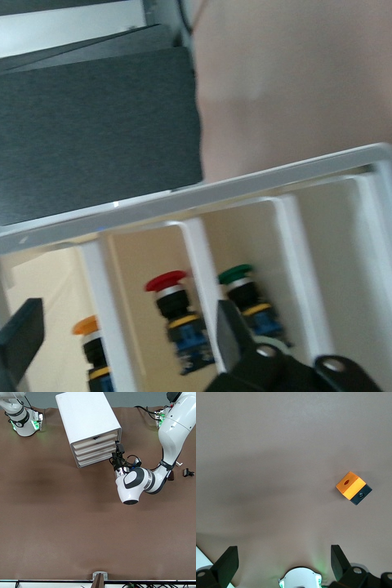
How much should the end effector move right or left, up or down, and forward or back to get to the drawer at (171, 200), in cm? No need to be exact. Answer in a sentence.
For the tool tip to get to the drawer at (171, 200), move it 2 centimetres to the right, 6 centimetres up and 4 centimetres forward.

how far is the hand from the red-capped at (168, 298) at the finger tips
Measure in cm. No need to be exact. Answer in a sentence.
Measured at the fingertips, my distance to the red-capped at (168, 298) is 11 centimetres.

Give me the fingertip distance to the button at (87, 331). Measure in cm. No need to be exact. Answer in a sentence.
From the fingertips, the distance to the button at (87, 331) comes to 10 centimetres.

